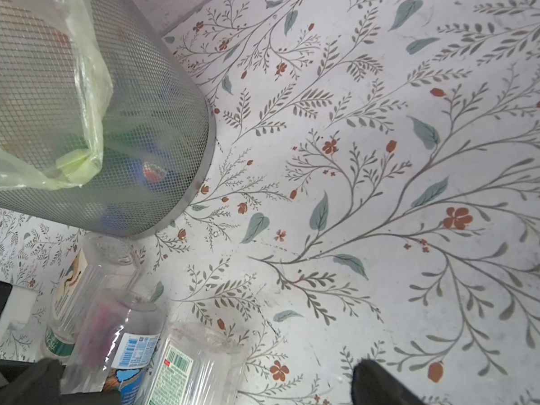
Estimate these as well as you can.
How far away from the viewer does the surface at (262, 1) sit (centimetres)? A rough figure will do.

39 cm

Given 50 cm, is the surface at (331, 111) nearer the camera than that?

yep

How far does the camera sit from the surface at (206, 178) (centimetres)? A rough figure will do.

34 cm

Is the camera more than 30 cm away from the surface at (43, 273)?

yep

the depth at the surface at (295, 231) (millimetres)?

276 mm

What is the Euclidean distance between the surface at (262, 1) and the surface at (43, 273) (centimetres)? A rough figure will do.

48 cm

